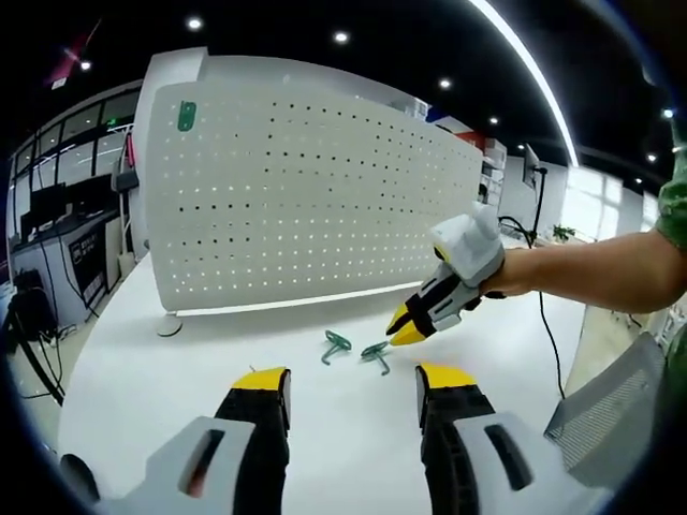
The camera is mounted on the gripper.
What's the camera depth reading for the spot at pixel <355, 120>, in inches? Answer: 12.6 inches
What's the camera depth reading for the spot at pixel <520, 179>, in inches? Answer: 153.8 inches
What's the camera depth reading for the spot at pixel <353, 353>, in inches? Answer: 11.8 inches
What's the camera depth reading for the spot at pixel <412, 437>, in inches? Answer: 7.0 inches
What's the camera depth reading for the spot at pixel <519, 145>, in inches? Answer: 141.2 inches
